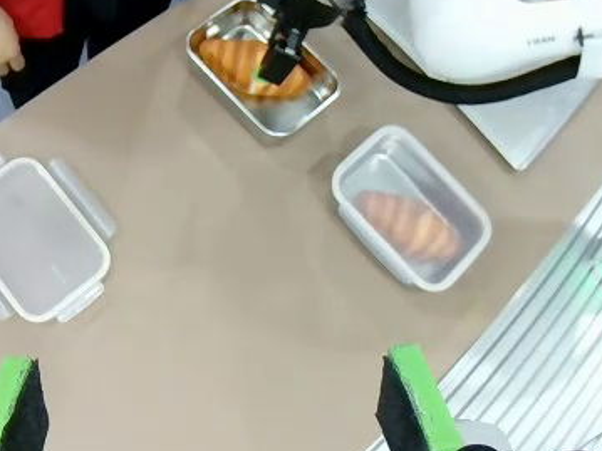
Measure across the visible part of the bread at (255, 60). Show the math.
Actual size: about 7.3 cm
Edge pixels: (252, 95), (257, 40)
Size in pixels = sqrt((257 - 252)^2 + (95 - 40)^2) = 55 px
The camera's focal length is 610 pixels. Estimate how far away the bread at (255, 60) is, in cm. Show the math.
Distance = focal length * actual size / size in pixels = 610 * 7.3 / 55 = 81.0 cm
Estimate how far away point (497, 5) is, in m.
0.409
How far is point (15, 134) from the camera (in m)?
0.742
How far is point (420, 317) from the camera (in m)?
0.711
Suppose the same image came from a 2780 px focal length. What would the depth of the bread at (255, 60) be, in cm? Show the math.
Distance = focal length * actual size / size in pixels = 2780 * 7.3 / 55 = 369.0 cm
